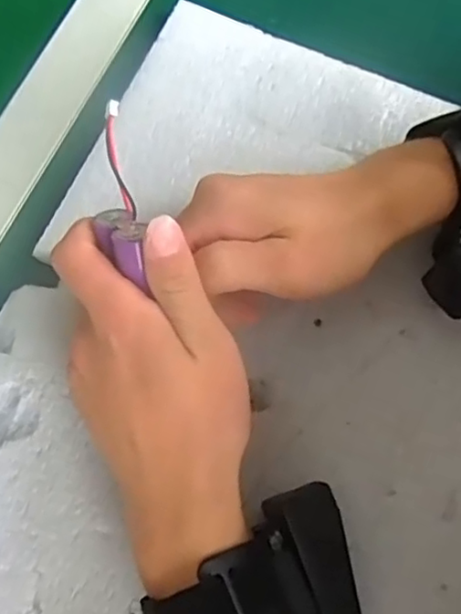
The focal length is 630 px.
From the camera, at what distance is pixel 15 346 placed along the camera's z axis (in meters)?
0.317

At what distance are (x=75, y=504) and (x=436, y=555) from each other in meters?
0.169

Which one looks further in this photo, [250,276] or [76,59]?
[76,59]

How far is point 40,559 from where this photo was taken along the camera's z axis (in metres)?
0.289

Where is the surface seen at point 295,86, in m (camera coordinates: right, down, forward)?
(0.034, -0.122, 0.362)

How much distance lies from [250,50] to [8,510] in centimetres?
28.0

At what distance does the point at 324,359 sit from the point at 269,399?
0.034m

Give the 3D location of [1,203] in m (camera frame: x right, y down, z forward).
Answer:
(-0.129, -0.056, 0.345)

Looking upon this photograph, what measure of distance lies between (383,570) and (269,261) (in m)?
0.153

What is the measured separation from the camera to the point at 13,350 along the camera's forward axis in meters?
0.316

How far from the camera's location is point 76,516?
294 mm

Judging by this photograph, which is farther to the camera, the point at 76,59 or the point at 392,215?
the point at 76,59

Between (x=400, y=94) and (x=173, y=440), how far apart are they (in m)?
0.236

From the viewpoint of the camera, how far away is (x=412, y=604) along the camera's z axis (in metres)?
0.287

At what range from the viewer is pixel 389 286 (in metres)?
0.333

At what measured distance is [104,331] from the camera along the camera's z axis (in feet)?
0.813

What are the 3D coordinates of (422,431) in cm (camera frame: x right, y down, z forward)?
(9.1, 6.1, 31.3)

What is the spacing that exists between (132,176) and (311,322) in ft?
0.406

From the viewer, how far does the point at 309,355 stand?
0.324 meters

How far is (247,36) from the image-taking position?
1.213 feet
